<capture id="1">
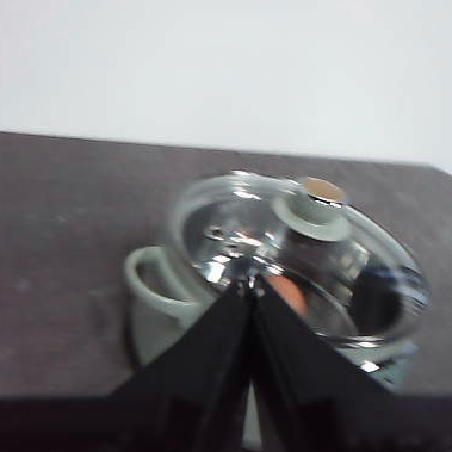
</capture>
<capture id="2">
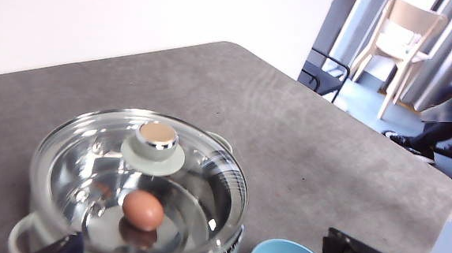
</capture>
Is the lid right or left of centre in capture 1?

right

